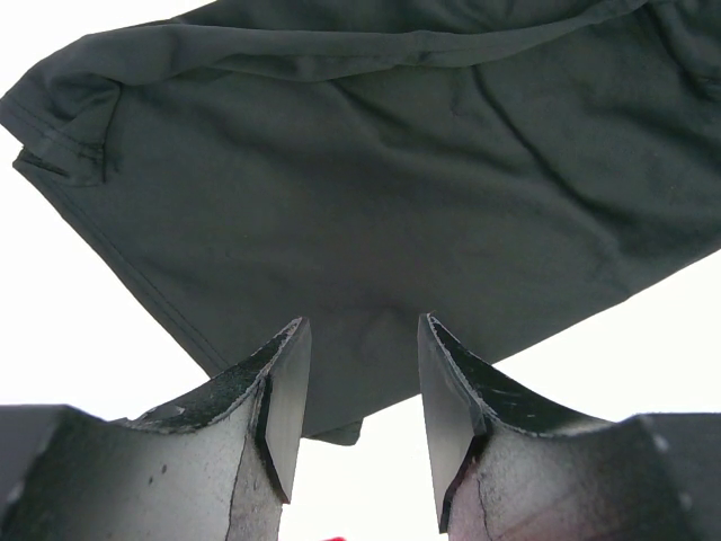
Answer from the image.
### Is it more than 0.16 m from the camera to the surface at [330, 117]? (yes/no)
yes

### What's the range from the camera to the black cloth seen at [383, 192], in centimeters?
27 cm

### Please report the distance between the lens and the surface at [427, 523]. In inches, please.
13 in

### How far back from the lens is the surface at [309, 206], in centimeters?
28 cm

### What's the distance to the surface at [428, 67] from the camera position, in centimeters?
25 cm

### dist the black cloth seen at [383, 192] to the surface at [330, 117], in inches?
2 in

